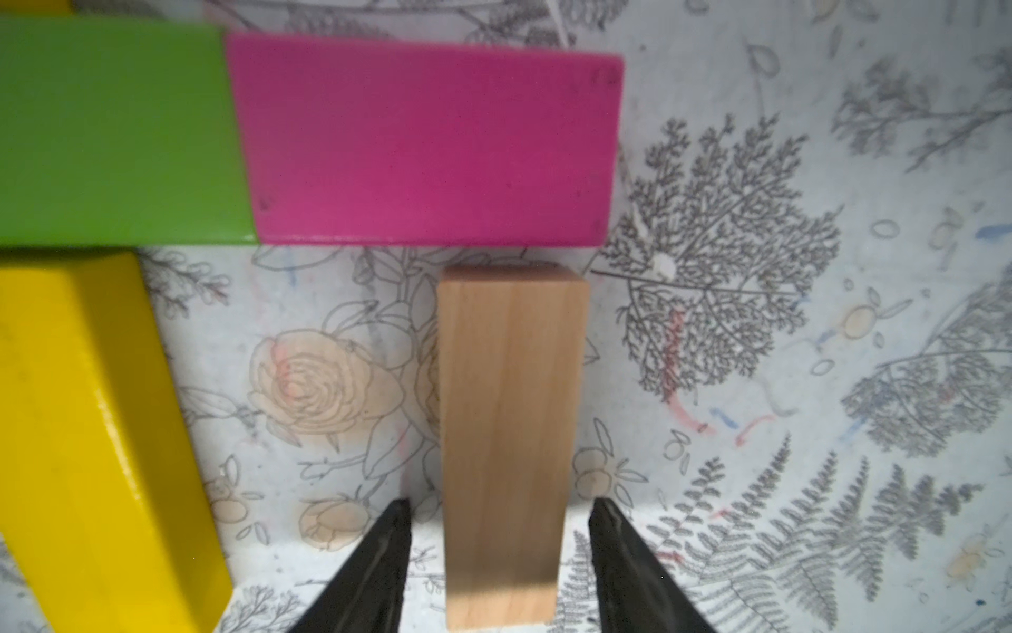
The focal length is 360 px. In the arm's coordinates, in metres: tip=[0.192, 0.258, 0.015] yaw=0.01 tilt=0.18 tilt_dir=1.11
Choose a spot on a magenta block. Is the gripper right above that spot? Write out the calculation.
Magenta block: pixel (406, 143)
Spot straight below the gripper: (503, 519)
Error right in the image ≈ -0.017 m
Error up in the image ≈ 0.085 m
Image right, in the arm's axes = (cos(yaw), sin(yaw)) = (cos(0.01), sin(0.01)) = (1.000, 0.010)
Image up, in the arm's axes = (-sin(yaw), cos(yaw)) = (-0.010, 1.000)
Move = error right × image right + error up × image up = -0.017 × (1.000, 0.010) + 0.085 × (-0.010, 1.000) = (-0.018, 0.085) m
New position = tip + move = (0.192, 0.258) + (-0.018, 0.085) = (0.174, 0.343) m
Distance to move = √((-0.018)² + 0.085²) = 0.087 m
Lined up (within 0.02 m)? 0.087 ≥ 0.02, so no
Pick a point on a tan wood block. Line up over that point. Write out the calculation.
Tan wood block: pixel (511, 313)
Spot straight below the gripper: (503, 519)
Error right in the image ≈ 0.001 m
Error up in the image ≈ 0.057 m
Image right, in the arm's axes = (cos(yaw), sin(yaw)) = (cos(0.01), sin(0.01)) = (1.000, 0.010)
Image up, in the arm's axes = (-sin(yaw), cos(yaw)) = (-0.010, 1.000)
Move = error right × image right + error up × image up = 0.001 × (1.000, 0.010) + 0.057 × (-0.010, 1.000) = (0.000, 0.057) m
New position = tip + move = (0.192, 0.258) + (0.000, 0.057) = (0.192, 0.315) m
Distance to move = √(0.000² + 0.057²) = 0.057 m
Lined up before moving (within 0.02 m)? 0.057 ≥ 0.02, so no
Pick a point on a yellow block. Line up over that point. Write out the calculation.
Yellow block: pixel (107, 526)
Spot straight below the gripper: (503, 519)
Error right in the image ≈ -0.086 m
Error up in the image ≈ 0.014 m
Image right, in the arm's axes = (cos(yaw), sin(yaw)) = (cos(0.01), sin(0.01)) = (1.000, 0.010)
Image up, in the arm's axes = (-sin(yaw), cos(yaw)) = (-0.010, 1.000)
Move = error right × image right + error up × image up = -0.086 × (1.000, 0.010) + 0.014 × (-0.010, 1.000) = (-0.086, 0.013) m
New position = tip + move = (0.192, 0.258) + (-0.086, 0.013) = (0.106, 0.271) m
Distance to move = √((-0.086)² + 0.013²) = 0.087 m
Lined up before moving (within 0.02 m)? 0.087 ≥ 0.02, so no
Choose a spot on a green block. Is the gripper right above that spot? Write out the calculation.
Green block: pixel (121, 152)
Spot straight below the gripper: (503, 519)
Error right in the image ≈ -0.059 m
Error up in the image ≈ 0.083 m
Image right, in the arm's axes = (cos(yaw), sin(yaw)) = (cos(0.01), sin(0.01)) = (1.000, 0.010)
Image up, in the arm's axes = (-sin(yaw), cos(yaw)) = (-0.010, 1.000)
Move = error right × image right + error up × image up = -0.059 × (1.000, 0.010) + 0.083 × (-0.010, 1.000) = (-0.060, 0.082) m
New position = tip + move = (0.192, 0.258) + (-0.060, 0.082) = (0.132, 0.340) m
Distance to move = √((-0.060)² + 0.082²) = 0.102 m
Lined up (within 0.02 m)? 0.102 ≥ 0.02, so no
